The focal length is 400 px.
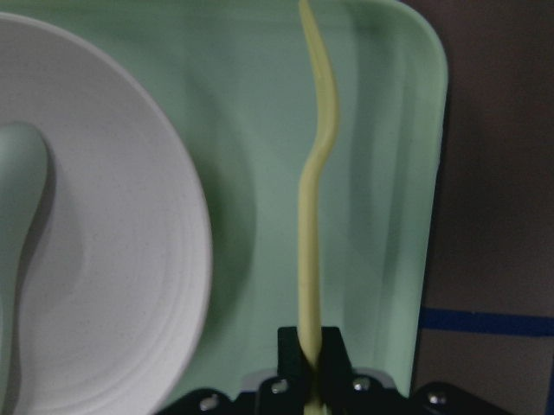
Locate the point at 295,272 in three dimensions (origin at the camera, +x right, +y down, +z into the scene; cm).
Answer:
(0.8, 2.9, 18.3)

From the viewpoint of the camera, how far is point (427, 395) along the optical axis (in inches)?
4.16

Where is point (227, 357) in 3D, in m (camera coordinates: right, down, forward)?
(-0.024, 0.070, 0.189)

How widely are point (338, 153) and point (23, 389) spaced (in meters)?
0.18

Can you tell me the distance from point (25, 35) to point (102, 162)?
5.6 cm

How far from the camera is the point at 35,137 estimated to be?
0.17 m

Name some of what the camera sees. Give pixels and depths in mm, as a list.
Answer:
- fork [316, 173]: 156 mm
- plate [112, 277]: 184 mm

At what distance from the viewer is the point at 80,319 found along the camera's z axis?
0.19 meters

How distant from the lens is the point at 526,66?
0.557 ft

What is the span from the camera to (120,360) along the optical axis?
0.605ft

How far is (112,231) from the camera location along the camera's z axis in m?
0.18

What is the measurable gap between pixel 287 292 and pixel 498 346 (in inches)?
3.90

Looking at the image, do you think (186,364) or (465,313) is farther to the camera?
(465,313)

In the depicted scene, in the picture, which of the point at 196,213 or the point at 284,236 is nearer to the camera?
the point at 196,213

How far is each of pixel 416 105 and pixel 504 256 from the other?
3.05 inches

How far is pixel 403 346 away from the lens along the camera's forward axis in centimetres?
17.8

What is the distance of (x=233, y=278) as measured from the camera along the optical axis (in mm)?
185
